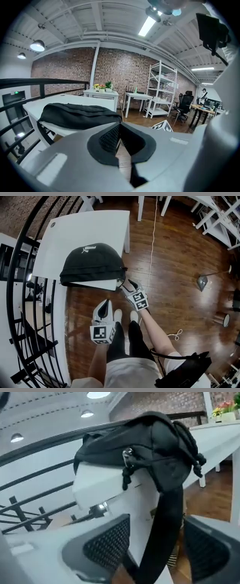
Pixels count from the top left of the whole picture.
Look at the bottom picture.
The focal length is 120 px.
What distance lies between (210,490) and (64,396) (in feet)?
16.77

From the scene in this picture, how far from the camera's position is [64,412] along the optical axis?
484.3 cm

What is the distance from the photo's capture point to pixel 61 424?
503.0 centimetres

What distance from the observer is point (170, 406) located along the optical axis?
1.94m

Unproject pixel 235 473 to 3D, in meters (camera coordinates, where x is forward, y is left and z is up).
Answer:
(0.346, -0.498, 0.035)

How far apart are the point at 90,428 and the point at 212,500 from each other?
1420mm

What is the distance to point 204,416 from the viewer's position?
1.35 metres

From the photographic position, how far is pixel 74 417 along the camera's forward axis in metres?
5.07

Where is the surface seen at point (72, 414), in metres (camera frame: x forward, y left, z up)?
(4.984, 2.509, 3.340)

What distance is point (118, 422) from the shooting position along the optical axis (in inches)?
39.68

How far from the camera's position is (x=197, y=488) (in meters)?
1.30

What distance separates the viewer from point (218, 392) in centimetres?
89.8

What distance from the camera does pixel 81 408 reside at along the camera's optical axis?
16.240 feet

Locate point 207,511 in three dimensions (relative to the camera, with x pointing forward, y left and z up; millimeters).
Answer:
(939, -818, -279)

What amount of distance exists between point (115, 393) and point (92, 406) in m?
1.55
